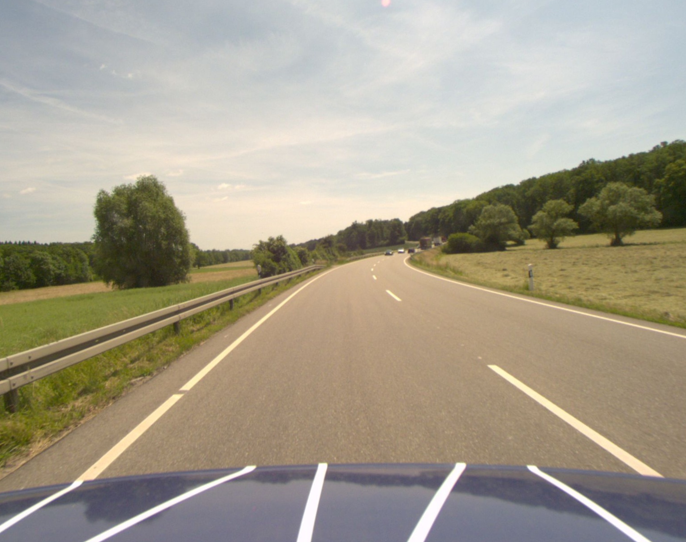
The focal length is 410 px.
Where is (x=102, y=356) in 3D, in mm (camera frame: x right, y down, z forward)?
(-3034, 1066, 4983)

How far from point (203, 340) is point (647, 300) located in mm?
19886

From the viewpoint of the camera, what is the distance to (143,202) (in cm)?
5193

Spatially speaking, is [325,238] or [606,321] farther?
[325,238]

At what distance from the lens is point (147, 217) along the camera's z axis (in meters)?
50.6

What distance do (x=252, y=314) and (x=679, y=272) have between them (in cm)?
3290

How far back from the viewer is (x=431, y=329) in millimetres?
9132

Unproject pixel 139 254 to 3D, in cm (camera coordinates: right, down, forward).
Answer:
(-2764, -230, 5351)

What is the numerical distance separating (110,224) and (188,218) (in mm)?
9910

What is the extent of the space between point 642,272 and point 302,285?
91.7 feet

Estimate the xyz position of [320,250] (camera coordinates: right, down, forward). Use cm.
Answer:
(-419, -354, 6866)

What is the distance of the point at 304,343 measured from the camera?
7759 mm

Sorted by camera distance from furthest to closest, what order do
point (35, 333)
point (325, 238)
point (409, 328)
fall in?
1. point (325, 238)
2. point (35, 333)
3. point (409, 328)

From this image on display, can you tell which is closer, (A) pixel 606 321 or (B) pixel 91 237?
(A) pixel 606 321

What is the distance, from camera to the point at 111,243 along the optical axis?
1966 inches

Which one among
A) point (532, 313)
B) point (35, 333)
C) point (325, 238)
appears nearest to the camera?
point (532, 313)

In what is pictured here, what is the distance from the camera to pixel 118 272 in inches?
2087

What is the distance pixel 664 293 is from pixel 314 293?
17.1 meters

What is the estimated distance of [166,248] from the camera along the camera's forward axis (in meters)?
52.5

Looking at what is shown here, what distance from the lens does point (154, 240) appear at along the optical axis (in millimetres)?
52801

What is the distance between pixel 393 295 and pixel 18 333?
1697 cm

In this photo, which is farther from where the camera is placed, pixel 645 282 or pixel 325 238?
pixel 325 238

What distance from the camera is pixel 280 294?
17131 millimetres
